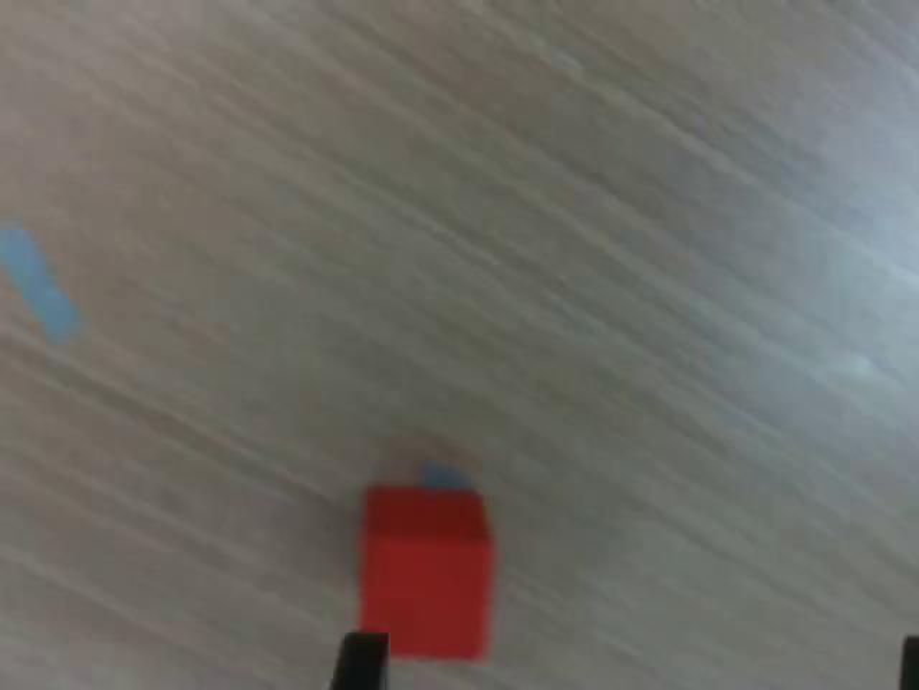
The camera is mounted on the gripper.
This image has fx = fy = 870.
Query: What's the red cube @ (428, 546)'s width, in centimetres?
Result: Roughly 2.5 centimetres.
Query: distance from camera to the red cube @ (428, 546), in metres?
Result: Roughly 0.170 metres.
